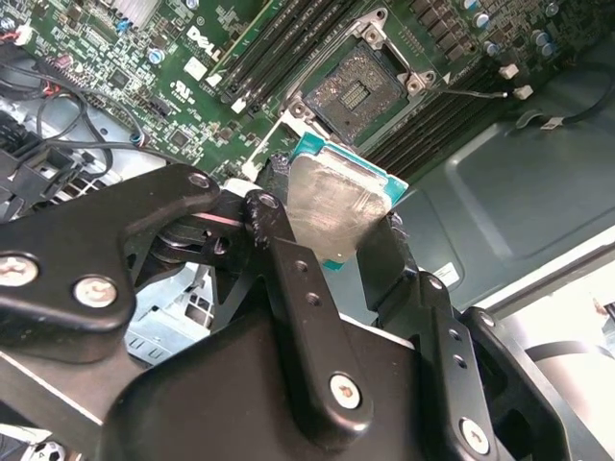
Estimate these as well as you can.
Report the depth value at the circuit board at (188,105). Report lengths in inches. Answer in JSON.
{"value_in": 11}

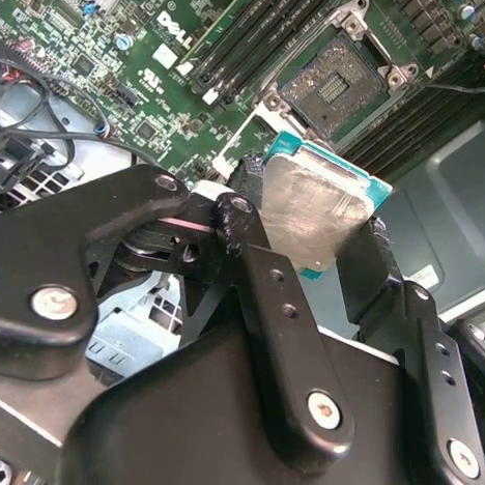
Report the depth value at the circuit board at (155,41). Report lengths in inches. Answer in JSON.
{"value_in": 11}

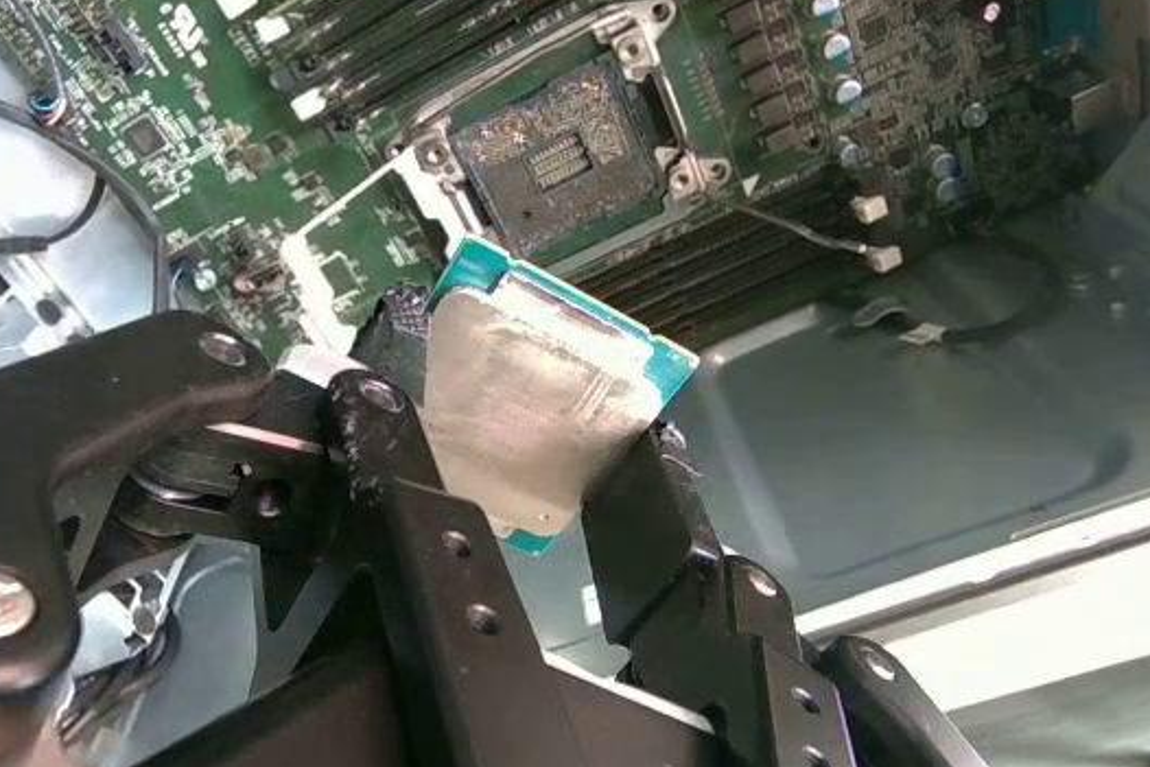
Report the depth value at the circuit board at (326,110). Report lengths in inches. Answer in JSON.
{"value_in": 11}

